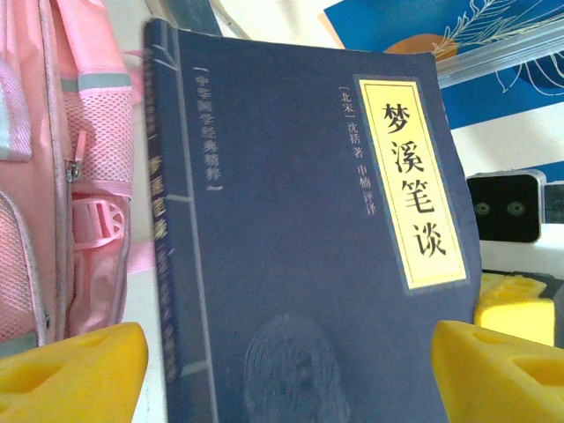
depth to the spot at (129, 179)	263 millimeters
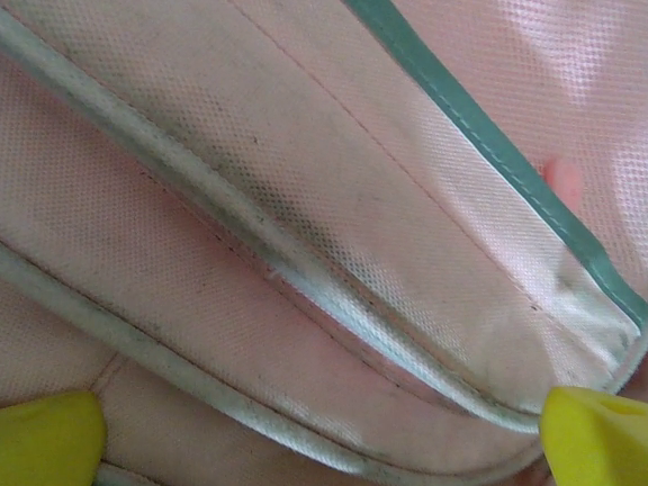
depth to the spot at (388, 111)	101 millimeters
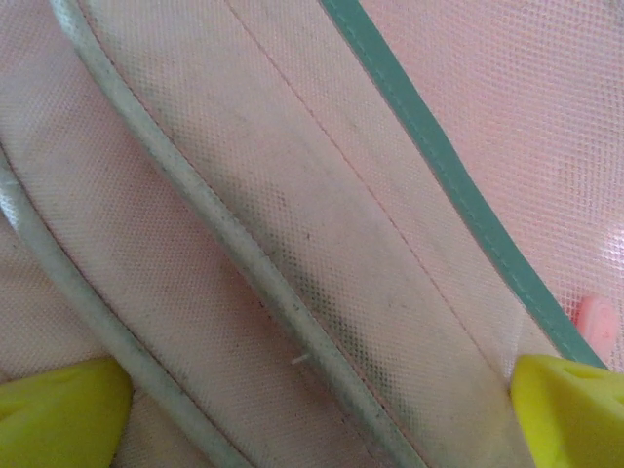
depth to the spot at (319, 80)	95 millimeters
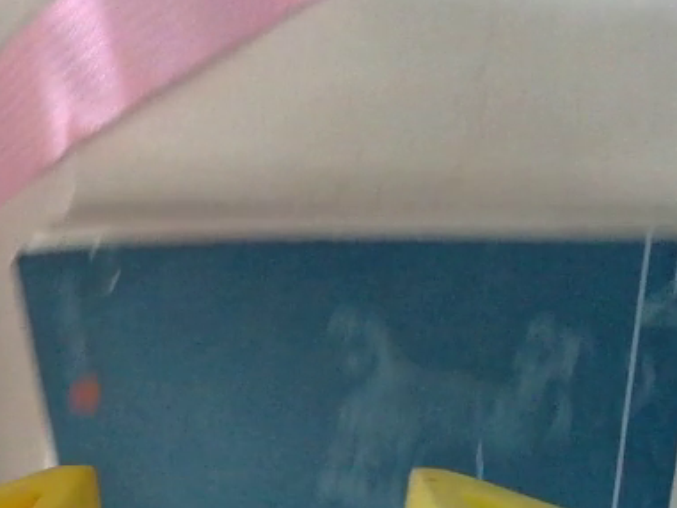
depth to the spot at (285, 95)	137 millimeters
